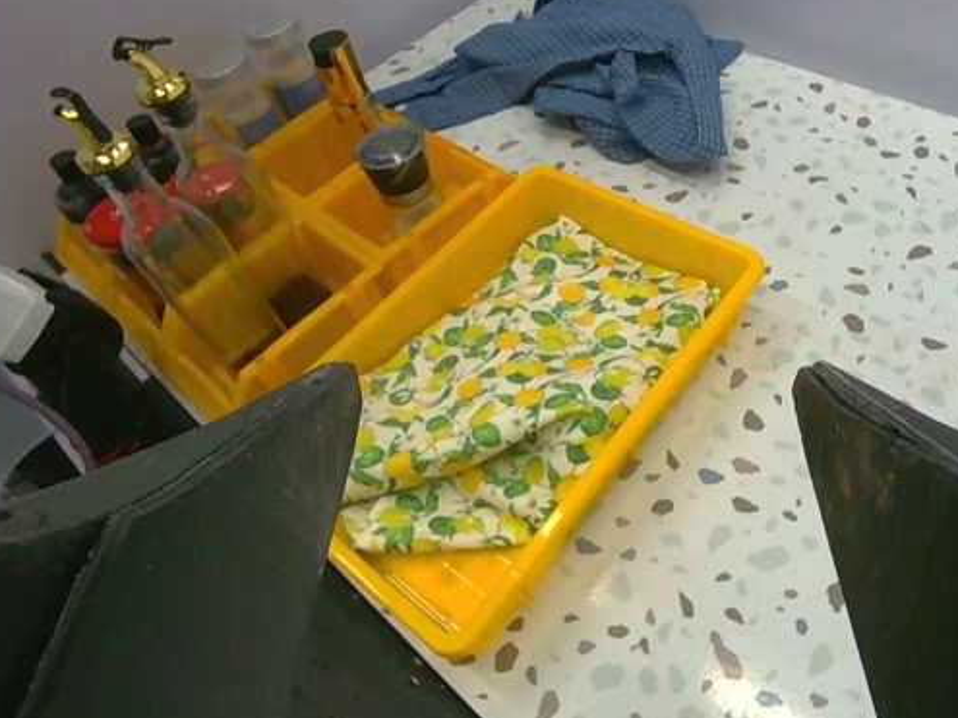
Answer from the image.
36 cm forward along the gripper axis — would that still leave it short of the lemon-print cloth at (498, 403)? True or false?

false

How far left/right must the TCP travel to sit in line with the lemon-print cloth at (498, 403)? Answer in centimetres. A rough figure will do.

6 left

